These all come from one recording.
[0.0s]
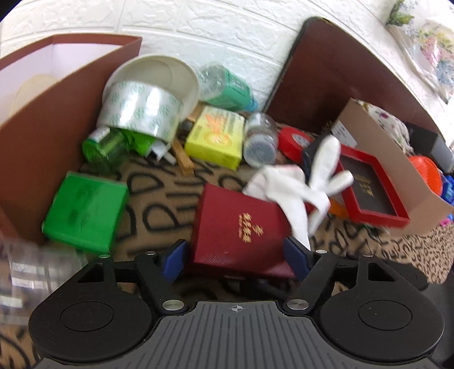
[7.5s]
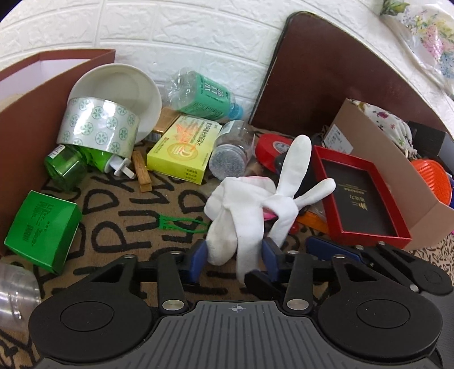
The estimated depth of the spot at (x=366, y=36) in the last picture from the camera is 28.6 cm.
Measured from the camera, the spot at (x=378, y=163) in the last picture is 26.1 cm away.
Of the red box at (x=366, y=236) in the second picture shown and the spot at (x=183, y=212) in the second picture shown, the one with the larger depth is the spot at (x=183, y=212) in the second picture shown.
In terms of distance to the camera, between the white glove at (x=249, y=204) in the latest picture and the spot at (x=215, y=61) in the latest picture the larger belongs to the spot at (x=215, y=61) in the latest picture.
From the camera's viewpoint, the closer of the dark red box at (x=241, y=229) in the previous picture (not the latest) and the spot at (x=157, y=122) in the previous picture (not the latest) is the dark red box at (x=241, y=229) in the previous picture (not the latest).
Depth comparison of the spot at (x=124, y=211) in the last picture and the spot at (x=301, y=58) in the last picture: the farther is the spot at (x=301, y=58) in the last picture.
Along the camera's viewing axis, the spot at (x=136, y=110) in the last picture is 21.6 cm out.
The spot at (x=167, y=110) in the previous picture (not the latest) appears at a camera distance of 18.8 cm.
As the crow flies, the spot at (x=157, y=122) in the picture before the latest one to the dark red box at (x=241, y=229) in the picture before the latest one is 12.4 cm.
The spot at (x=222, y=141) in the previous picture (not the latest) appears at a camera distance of 25.6 cm.
